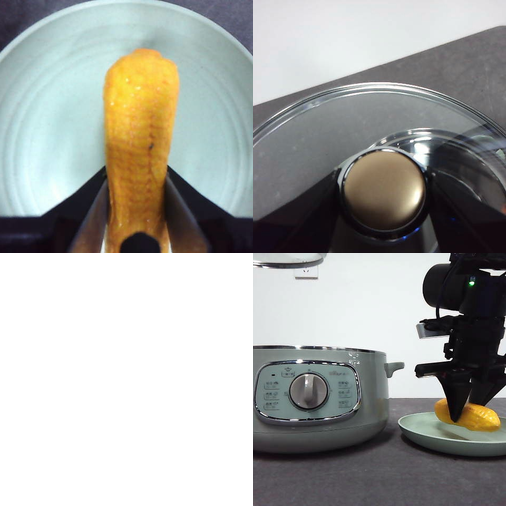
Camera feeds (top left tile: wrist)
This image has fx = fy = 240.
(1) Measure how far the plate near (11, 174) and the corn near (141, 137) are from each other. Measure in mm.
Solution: 95 millimeters or so.
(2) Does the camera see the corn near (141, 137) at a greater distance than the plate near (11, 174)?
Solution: nope
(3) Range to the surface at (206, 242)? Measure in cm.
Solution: Roughly 7.2 centimeters from the viewpoint.
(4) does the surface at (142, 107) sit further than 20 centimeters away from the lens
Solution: nope
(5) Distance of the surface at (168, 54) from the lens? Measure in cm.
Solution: I'd estimate 15.7 centimeters.
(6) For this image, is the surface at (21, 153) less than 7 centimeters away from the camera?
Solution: nope
